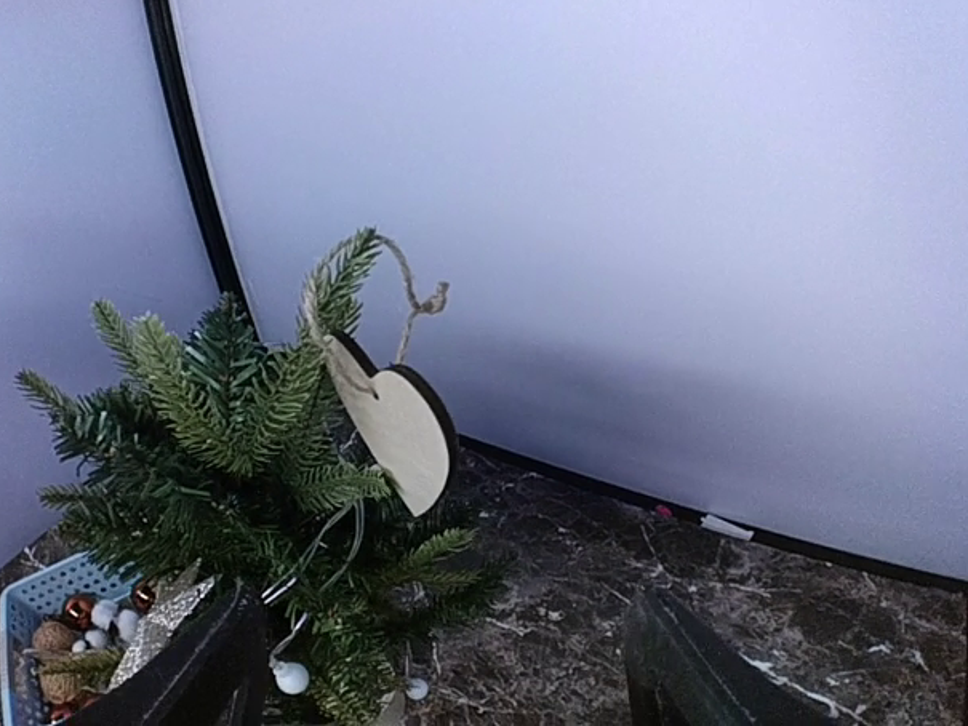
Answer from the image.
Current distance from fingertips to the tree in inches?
5.9
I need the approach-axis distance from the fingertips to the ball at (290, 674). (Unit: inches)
2.5
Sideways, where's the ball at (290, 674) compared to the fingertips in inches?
2.8 left
